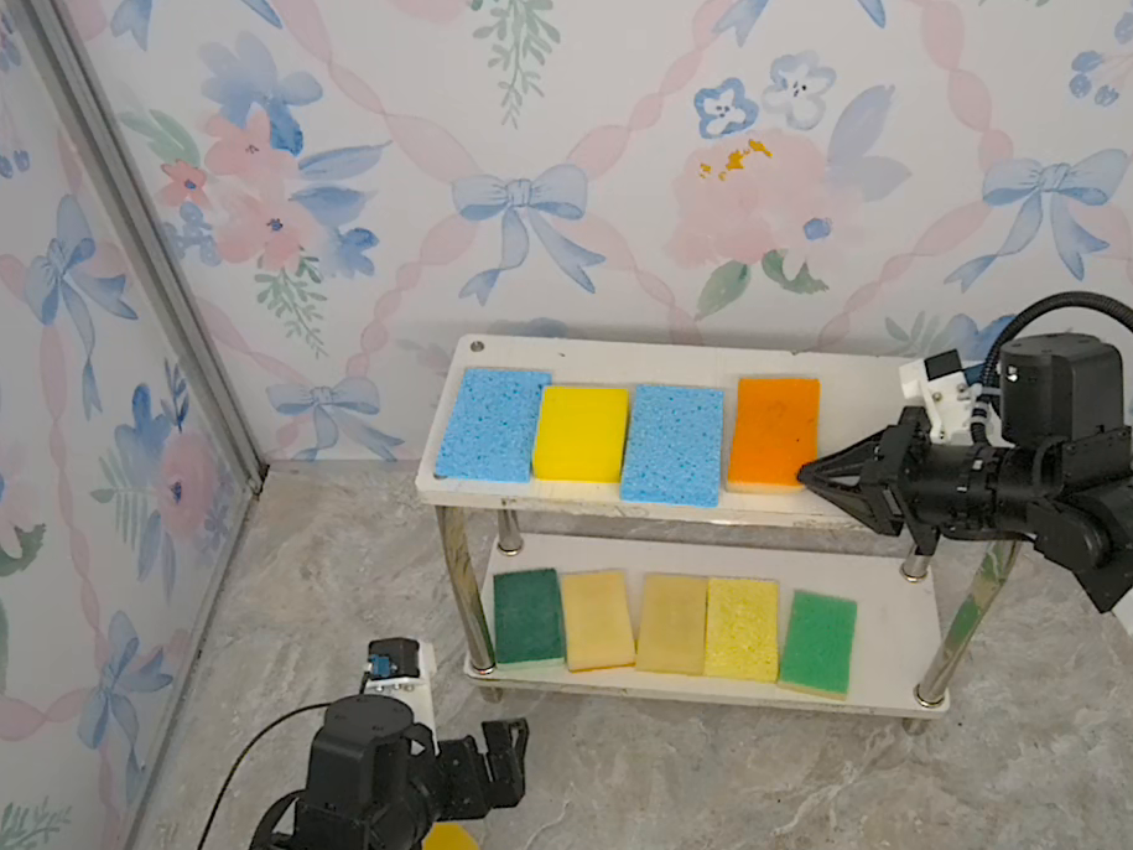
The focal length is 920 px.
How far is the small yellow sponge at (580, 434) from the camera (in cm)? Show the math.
Opposite edges: (534, 434), (625, 434)
Physical size ≈ 7.4 cm
Size in pixels = 625 - 534 = 91 px
Depth = focal length × physical size / size in pixels = 920 × 7.4 / 91 = 74.8 cm
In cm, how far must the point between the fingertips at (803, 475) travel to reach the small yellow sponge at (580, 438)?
18.0
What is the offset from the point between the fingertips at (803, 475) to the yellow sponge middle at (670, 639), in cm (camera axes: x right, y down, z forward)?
-9.5, 14.8, 24.7
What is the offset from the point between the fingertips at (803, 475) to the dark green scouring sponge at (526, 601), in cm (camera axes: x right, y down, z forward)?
-24.9, 10.9, 27.7
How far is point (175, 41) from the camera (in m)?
0.854
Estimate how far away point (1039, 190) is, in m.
0.975
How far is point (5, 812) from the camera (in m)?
0.785
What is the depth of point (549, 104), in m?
0.906
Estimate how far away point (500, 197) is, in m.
0.982
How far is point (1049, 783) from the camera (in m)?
0.950
